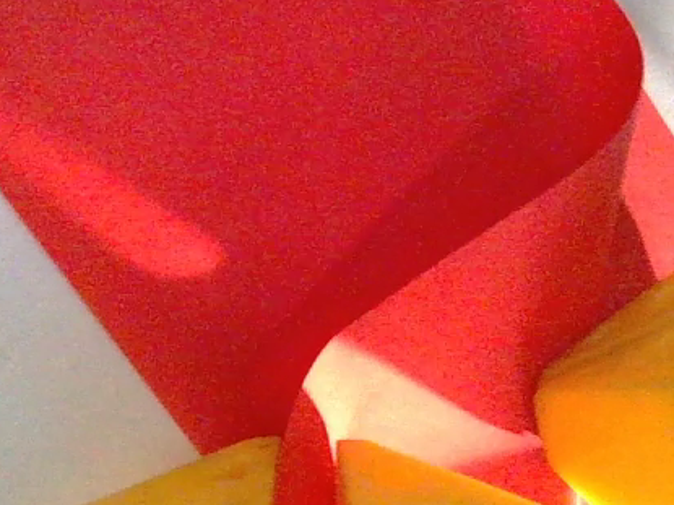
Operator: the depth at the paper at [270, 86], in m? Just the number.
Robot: 0.096
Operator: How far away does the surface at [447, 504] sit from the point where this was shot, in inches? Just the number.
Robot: 2.9
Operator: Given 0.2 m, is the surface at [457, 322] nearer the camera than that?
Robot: yes
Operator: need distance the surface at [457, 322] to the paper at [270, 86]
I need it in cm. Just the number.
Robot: 4.7
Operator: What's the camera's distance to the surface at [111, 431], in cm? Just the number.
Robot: 8.8
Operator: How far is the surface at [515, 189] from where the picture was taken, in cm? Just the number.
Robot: 10.8
